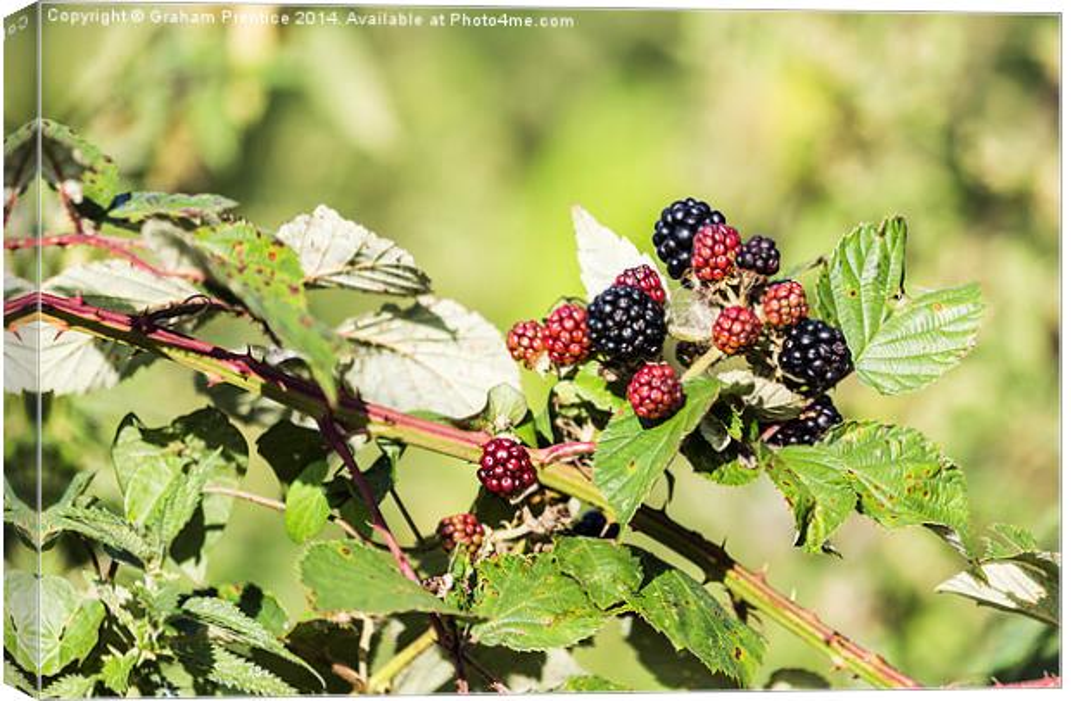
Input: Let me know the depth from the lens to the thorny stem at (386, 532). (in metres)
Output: 0.57 metres.
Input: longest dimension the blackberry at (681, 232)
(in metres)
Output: 0.02 metres.
